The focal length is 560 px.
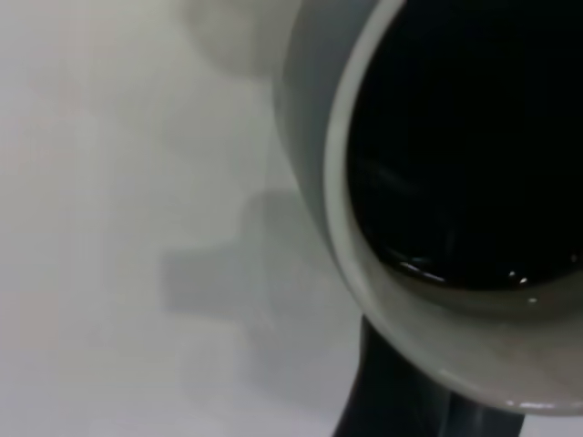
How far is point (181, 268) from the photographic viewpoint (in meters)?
0.211

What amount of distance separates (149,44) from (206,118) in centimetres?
2.9

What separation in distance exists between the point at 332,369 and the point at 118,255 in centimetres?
9.5

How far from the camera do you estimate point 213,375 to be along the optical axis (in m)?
0.227

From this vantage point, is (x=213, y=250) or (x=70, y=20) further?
(x=213, y=250)

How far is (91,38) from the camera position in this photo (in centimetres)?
18.2

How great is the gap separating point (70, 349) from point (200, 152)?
0.098m

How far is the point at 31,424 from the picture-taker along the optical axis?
0.774ft

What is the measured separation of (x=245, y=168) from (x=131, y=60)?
5.1 centimetres

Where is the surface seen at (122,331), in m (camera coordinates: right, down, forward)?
(-0.069, 0.042, 0.221)

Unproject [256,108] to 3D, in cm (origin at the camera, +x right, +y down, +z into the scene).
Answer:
(-1.4, -4.0, 18.9)

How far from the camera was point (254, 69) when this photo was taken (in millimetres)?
185

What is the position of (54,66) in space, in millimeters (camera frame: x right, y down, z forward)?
(-80, -52, 185)

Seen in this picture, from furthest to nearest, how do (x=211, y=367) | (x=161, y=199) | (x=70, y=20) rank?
1. (x=211, y=367)
2. (x=161, y=199)
3. (x=70, y=20)

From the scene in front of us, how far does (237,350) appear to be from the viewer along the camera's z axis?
223 millimetres

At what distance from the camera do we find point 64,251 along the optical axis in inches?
8.21

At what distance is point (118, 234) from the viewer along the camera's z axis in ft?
0.676

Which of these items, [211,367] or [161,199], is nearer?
[161,199]

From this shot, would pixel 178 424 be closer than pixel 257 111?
No

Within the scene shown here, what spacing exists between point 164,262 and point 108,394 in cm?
6.5

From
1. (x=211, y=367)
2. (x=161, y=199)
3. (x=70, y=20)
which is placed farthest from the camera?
(x=211, y=367)

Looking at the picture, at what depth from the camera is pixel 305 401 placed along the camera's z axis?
0.231 m
